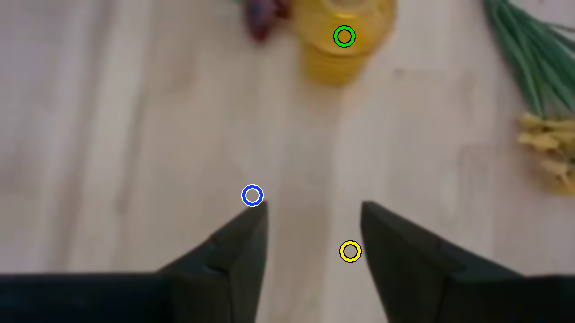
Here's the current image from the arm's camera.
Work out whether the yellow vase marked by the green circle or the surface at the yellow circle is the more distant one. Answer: the surface at the yellow circle
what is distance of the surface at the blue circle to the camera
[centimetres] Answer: 26.2 cm
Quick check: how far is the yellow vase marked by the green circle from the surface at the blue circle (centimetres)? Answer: 15.0 cm
